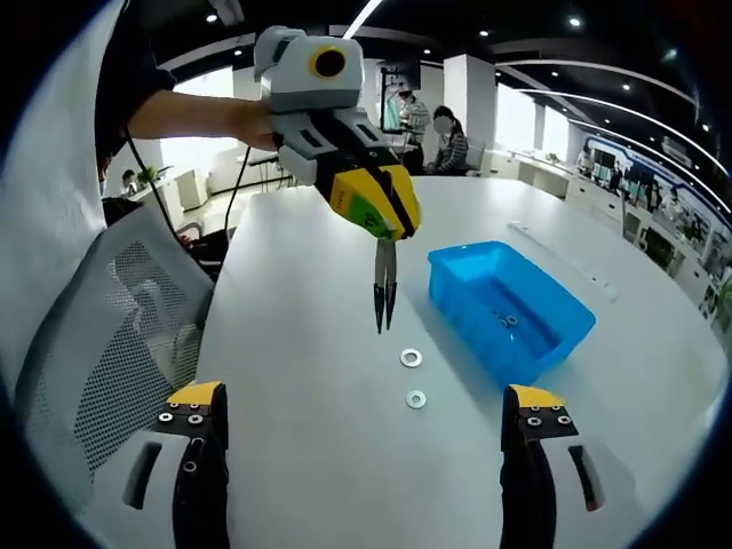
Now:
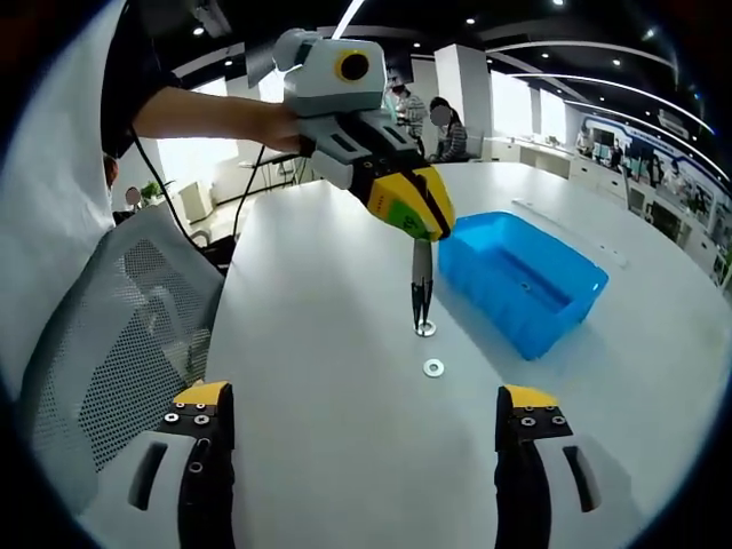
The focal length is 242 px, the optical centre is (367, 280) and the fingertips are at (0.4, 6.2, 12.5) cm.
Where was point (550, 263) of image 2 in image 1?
[540, 299]
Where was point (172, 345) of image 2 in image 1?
[160, 351]
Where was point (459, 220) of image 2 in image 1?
[453, 248]
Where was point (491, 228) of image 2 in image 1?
[485, 258]
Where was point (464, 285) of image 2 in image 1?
[454, 316]
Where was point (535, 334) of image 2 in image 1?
[519, 372]
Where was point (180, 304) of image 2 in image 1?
[170, 309]
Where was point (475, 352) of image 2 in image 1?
[459, 388]
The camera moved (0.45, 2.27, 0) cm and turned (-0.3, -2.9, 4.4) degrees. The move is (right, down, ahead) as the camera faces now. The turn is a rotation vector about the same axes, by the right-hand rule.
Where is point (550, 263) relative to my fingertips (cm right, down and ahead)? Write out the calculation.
Same point in image 1: (540, 299)
Lens distortion: too large to triangulate
Estimated depth ≈ 21.5 cm
Right of the camera ≈ 20.7 cm
Down from the camera ≈ -1.9 cm
Offset = (right, down, depth) - fingertips = (20.7, -1.9, 21.5) - (0.4, 6.2, 12.5) = (20.3, -8.1, 9.0) cm
Would closing now pinch that exact spot? no
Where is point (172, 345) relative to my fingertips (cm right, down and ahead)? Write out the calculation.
Same point in image 1: (160, 351)
Lens distortion: too large to triangulate
Estimated depth ≈ 18.4 cm
Right of the camera ≈ -20.3 cm
Down from the camera ≈ 6.9 cm
Offset = (right, down, depth) - fingertips = (-20.3, 6.9, 18.4) - (0.4, 6.2, 12.5) = (-20.7, 0.7, 5.9) cm
Would closing now pinch that exact spot? no
